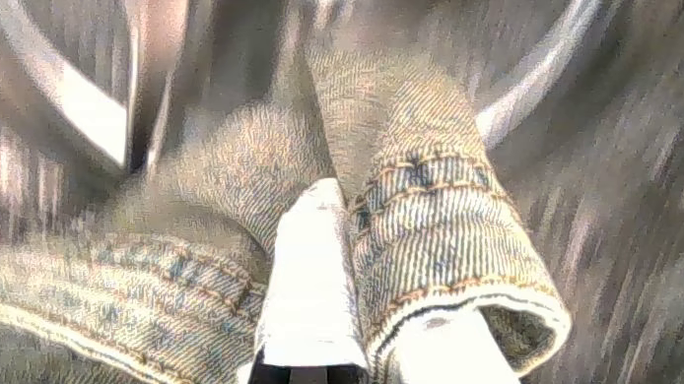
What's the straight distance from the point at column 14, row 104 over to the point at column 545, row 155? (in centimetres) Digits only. 40.4
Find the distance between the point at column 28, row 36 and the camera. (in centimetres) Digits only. 46.3
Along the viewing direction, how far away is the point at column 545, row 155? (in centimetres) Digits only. 50.3
